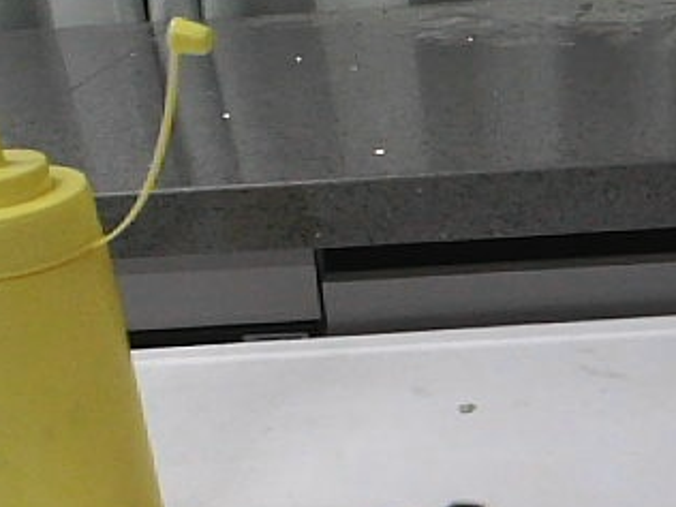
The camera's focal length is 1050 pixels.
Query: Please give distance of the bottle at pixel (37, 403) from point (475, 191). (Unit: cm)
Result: They're about 28.4 cm apart.
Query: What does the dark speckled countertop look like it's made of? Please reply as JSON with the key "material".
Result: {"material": "polished stone, such as granite"}
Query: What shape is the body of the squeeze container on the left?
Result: It is roughly cylindrical, getting a little narrower toward the top.
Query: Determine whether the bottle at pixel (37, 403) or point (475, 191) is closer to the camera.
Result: The bottle at pixel (37, 403), I think.
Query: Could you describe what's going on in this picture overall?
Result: A yellow squeeze bottle with a tethered cap stands at the left, beside a plain white surface with a small dark speck on it. Behind it is a shiny, dark grey speckled countertop with lighter panels beneath its edge.
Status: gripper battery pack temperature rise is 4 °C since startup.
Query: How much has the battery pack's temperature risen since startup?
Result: 4 °C
